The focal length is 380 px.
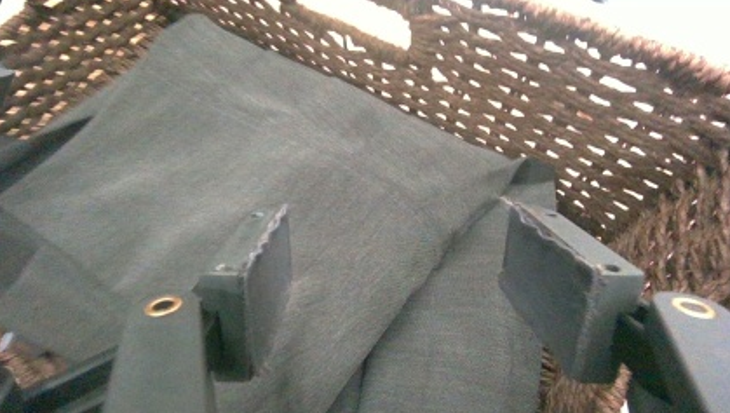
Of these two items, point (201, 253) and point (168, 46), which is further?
point (168, 46)

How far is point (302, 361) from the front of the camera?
0.15 meters

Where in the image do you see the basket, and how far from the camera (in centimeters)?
(608,112), 17.1 centimeters

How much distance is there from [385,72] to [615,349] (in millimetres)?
193

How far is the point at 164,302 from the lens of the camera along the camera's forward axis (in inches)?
2.68

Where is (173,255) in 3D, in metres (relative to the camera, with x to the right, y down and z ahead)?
(-0.094, 0.024, 0.186)

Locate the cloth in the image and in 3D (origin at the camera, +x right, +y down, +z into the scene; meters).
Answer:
(260, 145), at (-0.058, -0.034, 0.211)

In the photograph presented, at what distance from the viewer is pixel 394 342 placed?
172 millimetres

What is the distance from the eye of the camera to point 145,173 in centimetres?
20.3

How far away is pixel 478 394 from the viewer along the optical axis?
0.16 meters

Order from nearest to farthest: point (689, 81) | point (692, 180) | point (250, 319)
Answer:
point (250, 319)
point (689, 81)
point (692, 180)

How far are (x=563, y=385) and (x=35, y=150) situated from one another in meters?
0.29

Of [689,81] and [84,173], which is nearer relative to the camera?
[689,81]

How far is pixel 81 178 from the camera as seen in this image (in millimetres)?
199

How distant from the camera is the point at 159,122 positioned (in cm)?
21.5

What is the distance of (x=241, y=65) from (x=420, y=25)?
0.384ft

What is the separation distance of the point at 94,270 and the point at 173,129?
84mm

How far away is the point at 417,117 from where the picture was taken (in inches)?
9.21

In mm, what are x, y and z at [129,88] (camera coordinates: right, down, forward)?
(-137, -69, 219)
